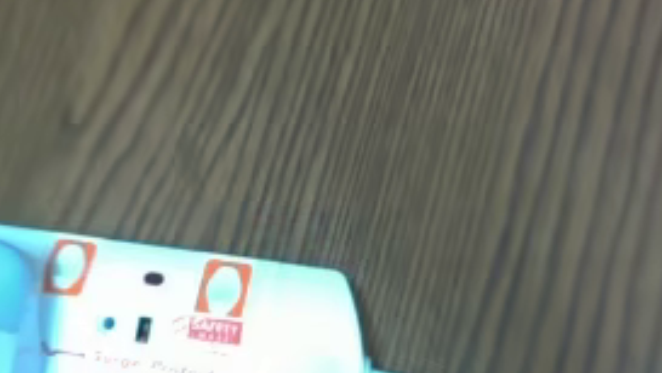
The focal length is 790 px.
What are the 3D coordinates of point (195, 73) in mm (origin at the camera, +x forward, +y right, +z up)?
(303, -53, 43)

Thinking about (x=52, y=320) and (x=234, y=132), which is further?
(x=234, y=132)

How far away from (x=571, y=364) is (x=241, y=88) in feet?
0.486

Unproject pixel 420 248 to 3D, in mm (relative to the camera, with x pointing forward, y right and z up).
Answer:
(281, 29, -22)

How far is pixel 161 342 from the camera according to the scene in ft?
0.800

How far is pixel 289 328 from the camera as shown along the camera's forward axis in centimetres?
24.5

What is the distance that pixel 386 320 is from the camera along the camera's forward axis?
273 mm

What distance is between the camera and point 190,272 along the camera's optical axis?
0.254 metres

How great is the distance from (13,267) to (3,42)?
12.4 centimetres

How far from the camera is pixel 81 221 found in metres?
0.285

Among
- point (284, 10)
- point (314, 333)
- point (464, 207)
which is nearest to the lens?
point (314, 333)

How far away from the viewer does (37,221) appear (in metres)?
0.285

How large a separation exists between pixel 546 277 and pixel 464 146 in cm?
5.2

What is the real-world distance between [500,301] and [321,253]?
0.200ft

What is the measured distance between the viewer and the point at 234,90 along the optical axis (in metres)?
0.300

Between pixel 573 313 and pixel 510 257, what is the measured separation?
1.03 inches

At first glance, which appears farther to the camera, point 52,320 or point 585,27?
point 585,27

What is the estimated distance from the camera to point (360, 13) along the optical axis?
30.8 cm

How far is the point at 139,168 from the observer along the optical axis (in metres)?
0.291

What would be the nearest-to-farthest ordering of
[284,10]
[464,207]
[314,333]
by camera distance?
1. [314,333]
2. [464,207]
3. [284,10]

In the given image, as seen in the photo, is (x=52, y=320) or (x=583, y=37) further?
(x=583, y=37)

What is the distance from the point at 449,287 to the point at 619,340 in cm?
5.4

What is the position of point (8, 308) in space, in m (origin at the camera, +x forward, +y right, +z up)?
(0.220, -0.096, -0.036)
